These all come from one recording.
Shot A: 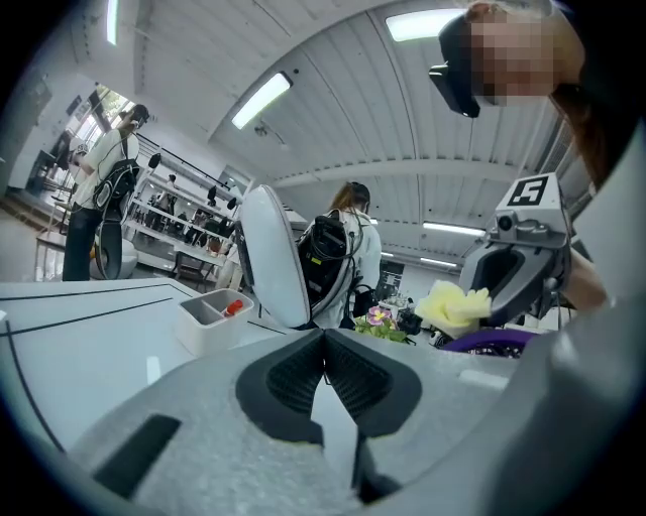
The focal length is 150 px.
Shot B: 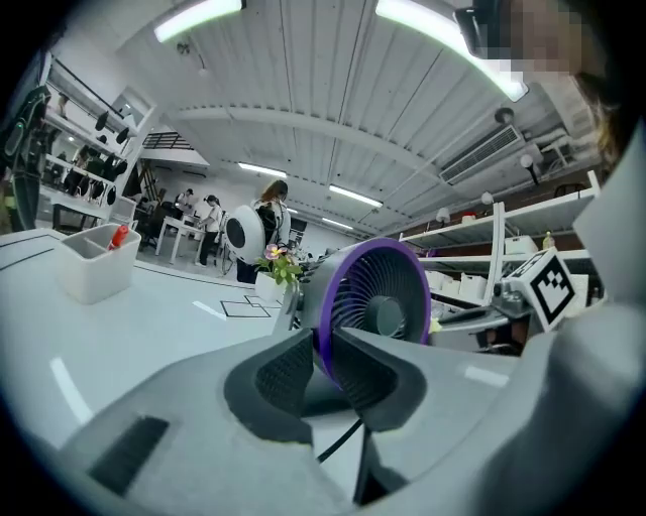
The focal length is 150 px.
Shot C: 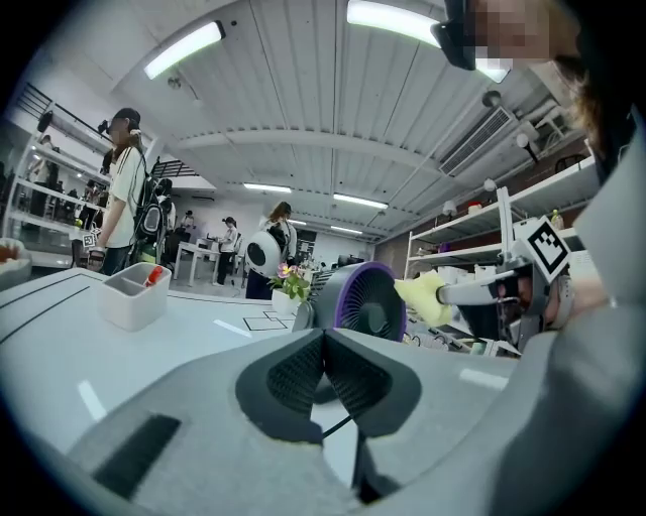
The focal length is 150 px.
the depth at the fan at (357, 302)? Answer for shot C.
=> 0.2 m.
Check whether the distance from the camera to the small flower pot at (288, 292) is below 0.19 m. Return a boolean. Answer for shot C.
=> False
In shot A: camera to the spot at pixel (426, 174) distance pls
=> 2.0 m.
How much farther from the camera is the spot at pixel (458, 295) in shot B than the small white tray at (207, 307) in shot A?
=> 1.0 m.
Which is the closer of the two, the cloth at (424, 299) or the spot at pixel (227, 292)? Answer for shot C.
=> The cloth at (424, 299).
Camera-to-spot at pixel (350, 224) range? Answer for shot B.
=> 5.0 m.
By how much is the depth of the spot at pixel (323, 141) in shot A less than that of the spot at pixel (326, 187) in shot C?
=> 1.6 m.
